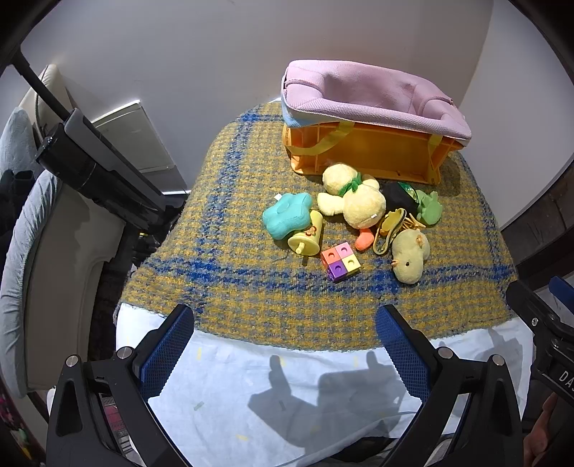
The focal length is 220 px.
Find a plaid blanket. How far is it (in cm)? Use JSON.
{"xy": [233, 252], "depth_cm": 31.0}
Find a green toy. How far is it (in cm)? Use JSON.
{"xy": [431, 207], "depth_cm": 27.8}
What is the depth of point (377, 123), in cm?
22.7
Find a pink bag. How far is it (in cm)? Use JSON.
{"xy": [373, 95], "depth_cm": 30.6}
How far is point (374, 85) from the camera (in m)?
0.29
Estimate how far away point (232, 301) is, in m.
0.28
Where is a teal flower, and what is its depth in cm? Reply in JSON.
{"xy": [287, 216], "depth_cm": 28.1}
